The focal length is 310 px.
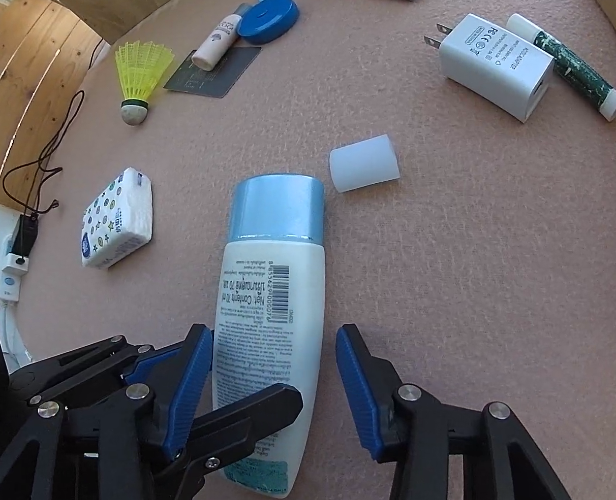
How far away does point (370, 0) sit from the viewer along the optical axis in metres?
0.160

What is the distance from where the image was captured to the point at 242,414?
0.091 metres

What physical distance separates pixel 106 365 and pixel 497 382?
167 millimetres

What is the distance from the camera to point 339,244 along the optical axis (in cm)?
13.8

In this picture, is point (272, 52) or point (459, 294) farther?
point (272, 52)

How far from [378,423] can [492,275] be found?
72 millimetres

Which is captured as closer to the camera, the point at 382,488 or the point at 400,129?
the point at 382,488

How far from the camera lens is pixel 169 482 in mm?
65

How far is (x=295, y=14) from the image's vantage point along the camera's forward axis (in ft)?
0.596

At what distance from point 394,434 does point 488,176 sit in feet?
0.340

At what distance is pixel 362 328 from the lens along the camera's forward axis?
12.5 cm

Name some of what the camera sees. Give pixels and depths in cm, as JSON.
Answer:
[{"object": "small white cap", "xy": [365, 163], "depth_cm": 12.7}]

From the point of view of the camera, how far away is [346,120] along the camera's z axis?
149mm

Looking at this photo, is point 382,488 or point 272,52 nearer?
point 382,488

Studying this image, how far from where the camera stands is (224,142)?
0.614 ft

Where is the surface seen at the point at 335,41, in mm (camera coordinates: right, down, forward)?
(21, -130, 165)

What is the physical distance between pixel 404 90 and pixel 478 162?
0.053m

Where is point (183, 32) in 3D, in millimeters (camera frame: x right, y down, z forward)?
(-133, -248, 271)
